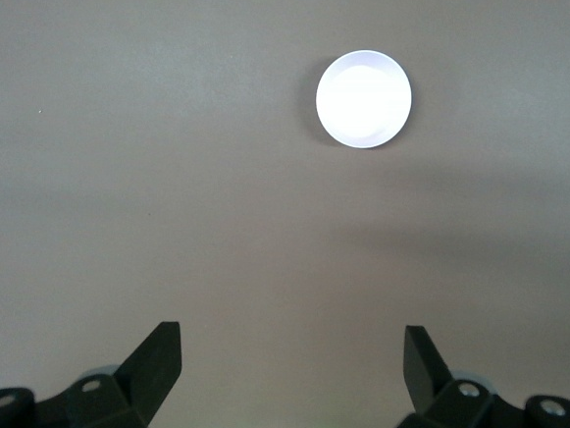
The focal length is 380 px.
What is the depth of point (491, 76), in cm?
50.8
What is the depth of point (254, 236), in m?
0.562
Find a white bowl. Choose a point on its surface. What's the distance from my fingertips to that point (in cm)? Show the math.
Where the fingertips would meet: pixel (293, 347), depth ≈ 16.4 cm
White bowl: pixel (365, 93), depth ≈ 51.4 cm
Forward = object depth - fingertip depth = 51.4 - 16.4 = 35.0 cm
Right of the fingertips ≈ 7.6 cm
Down from the fingertips ≈ -21.1 cm
Total distance = √(forward² + right² + down²) = √(35.0² + 7.6² + (-21.1)²) = 41.6 cm
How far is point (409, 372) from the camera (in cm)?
14.3
